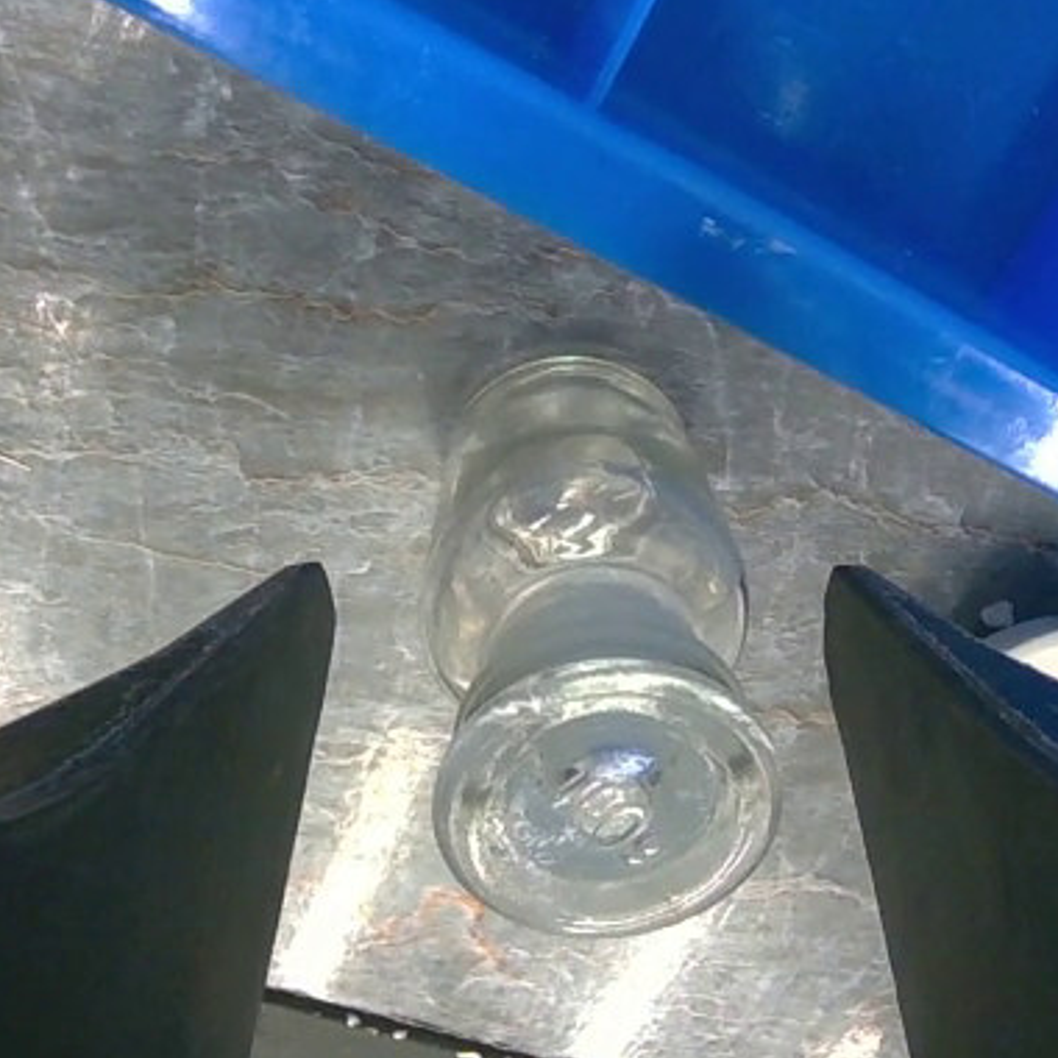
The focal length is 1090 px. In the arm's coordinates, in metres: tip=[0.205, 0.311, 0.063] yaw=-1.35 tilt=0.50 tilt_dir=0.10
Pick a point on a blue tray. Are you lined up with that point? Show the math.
Blue tray: pixel (1051, 101)
Going straight down, the gripper lands at: (576, 591)
Error right in the image ≈ 0.079 m
Error up in the image ≈ 0.061 m
Image right, in the arm's axes = (cos(yaw), sin(yaw)) = (cos(-1.35), sin(-1.35)) = (0.219, -0.976)
Image up, in the arm's axes = (-sin(yaw), cos(yaw)) = (0.976, 0.219)
Move = error right × image right + error up × image up = 0.079 × (0.219, -0.976) + 0.061 × (0.976, 0.219) = (0.077, -0.064) m
Goal = tip + move = (0.205, 0.311) + (0.077, -0.064) = (0.282, 0.247) m
Length of the move = √(0.077² + (-0.064)²) = 0.100 m
Lined up (within 0.02 m)? 0.100 ≥ 0.02, so no
